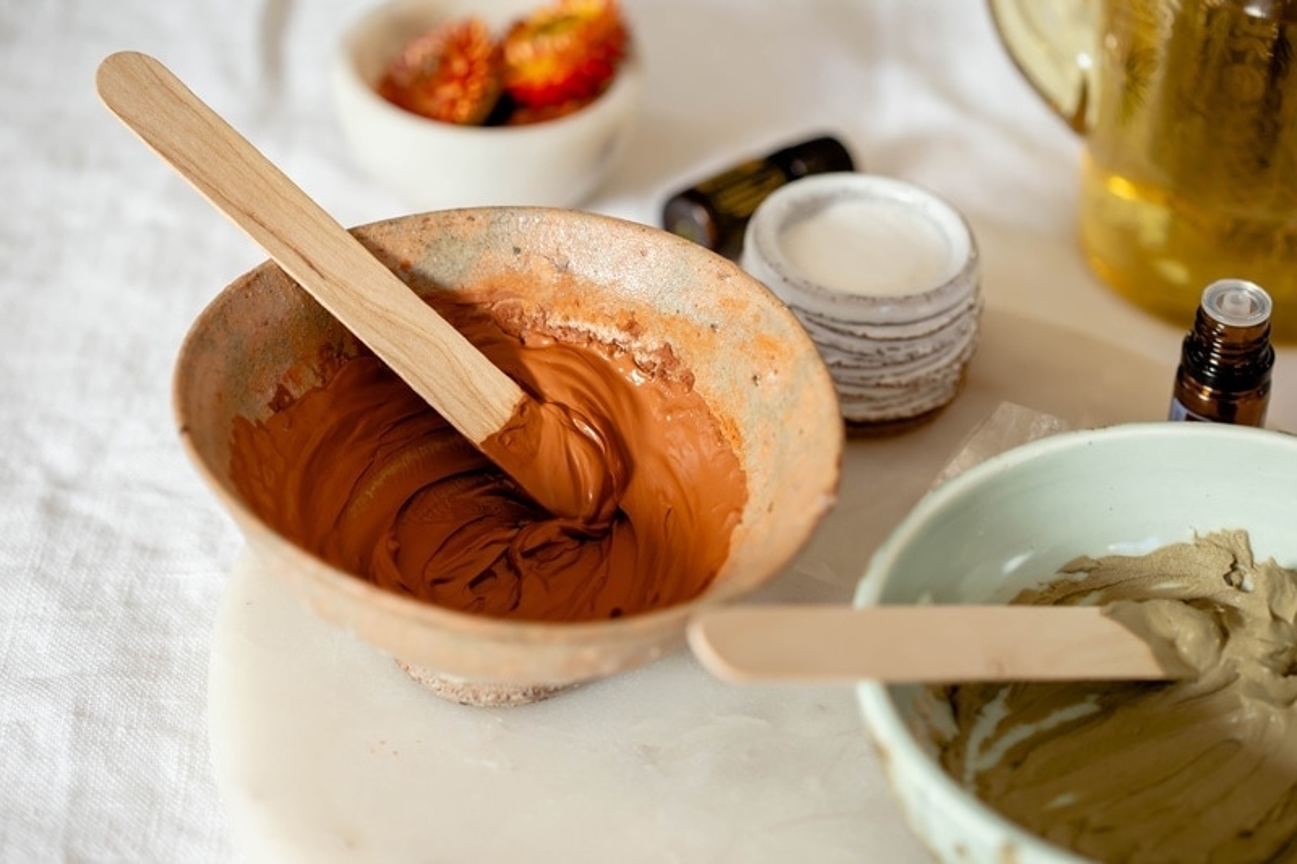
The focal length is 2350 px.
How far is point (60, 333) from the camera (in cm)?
61.4
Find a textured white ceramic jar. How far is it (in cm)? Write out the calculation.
Pixel: (874, 289)
Endpoints: (803, 179), (945, 402)
Apparent span = sqrt((945 - 803)**2 + (402 - 179)**2) = 264 px
Real span ~ 6.2 cm
Distance = focal length * real span / apparent span = 2350 * 6.2 / 264 = 55.2 cm
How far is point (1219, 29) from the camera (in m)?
0.548
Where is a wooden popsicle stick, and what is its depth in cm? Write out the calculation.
Pixel: (918, 644)
Endpoints: (689, 639), (1151, 649)
Apparent span = sqrt((1151 - 689)**2 + (649 - 639)**2) = 462 px
Real span ~ 8.3 cm
Distance = focal length * real span / apparent span = 2350 * 8.3 / 462 = 42.2 cm
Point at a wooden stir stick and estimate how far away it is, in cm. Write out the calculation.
Pixel: (325, 261)
Endpoints: (111, 57), (582, 504)
Apparent span = sqrt((582 - 111)**2 + (504 - 57)**2) = 649 px
Real span ~ 13.4 cm
Distance = focal length * real span / apparent span = 2350 * 13.4 / 649 = 48.5 cm
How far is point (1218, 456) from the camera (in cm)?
47.1
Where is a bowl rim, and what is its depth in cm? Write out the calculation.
Pixel: (449, 615)
Endpoints: (182, 444), (829, 508)
Apparent span = sqrt((829 - 182)**2 + (508 - 444)**2) = 650 px
Real span ~ 11.6 cm
Distance = focal length * real span / apparent span = 2350 * 11.6 / 650 = 41.9 cm
